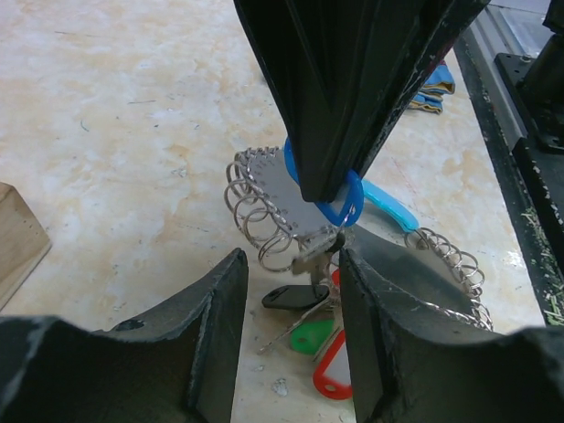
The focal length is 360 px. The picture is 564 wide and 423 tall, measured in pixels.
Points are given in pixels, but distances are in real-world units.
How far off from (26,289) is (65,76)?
0.230 meters

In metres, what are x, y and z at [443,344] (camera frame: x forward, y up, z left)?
(0.044, -0.017, -0.020)

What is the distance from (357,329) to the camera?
102 millimetres

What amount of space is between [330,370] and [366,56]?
5.81 inches

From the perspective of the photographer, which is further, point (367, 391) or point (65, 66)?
point (65, 66)

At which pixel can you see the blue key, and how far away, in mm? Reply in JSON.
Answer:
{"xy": [345, 208], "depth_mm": 122}

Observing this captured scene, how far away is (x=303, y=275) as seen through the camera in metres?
0.231

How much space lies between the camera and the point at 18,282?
20.4 centimetres

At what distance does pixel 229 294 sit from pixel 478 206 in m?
0.254

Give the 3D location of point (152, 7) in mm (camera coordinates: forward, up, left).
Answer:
(462, 263, 168)

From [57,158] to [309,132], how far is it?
0.238 metres

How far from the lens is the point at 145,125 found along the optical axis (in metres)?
0.309

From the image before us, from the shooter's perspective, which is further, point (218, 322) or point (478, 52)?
point (478, 52)

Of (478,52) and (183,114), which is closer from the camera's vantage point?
(183,114)

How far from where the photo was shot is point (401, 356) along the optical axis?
0.061 metres

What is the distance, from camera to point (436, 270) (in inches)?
8.51

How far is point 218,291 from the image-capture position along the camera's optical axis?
97 millimetres

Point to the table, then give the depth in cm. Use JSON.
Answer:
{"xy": [112, 111], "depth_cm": 31.6}

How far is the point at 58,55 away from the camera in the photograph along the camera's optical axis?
14.42 inches
